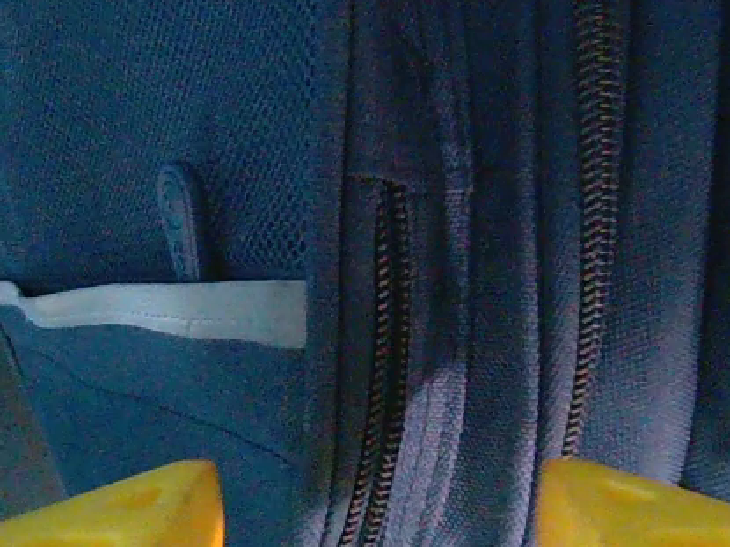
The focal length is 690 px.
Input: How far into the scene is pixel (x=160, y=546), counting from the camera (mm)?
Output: 71 millimeters
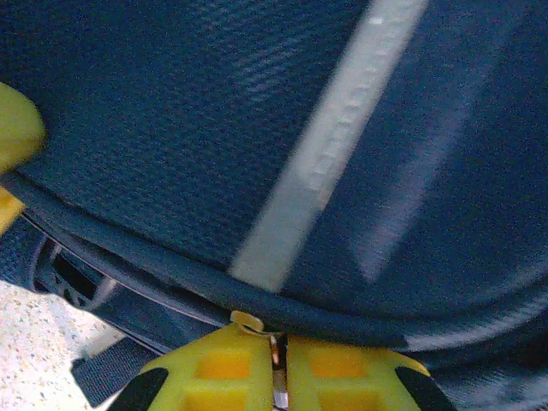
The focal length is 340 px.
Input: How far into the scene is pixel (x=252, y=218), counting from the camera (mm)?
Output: 72 millimeters
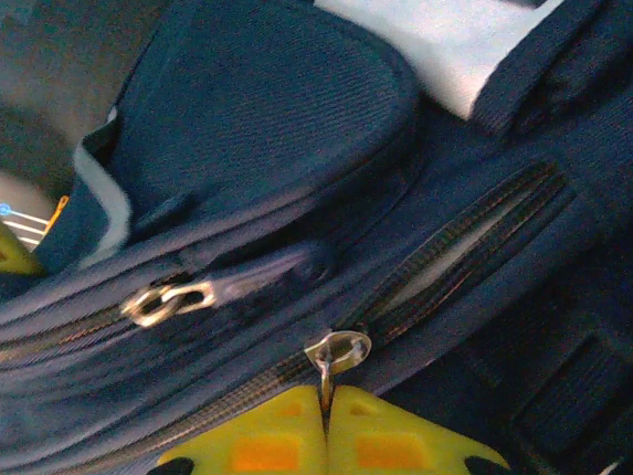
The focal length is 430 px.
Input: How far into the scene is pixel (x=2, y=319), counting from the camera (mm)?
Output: 98 millimeters
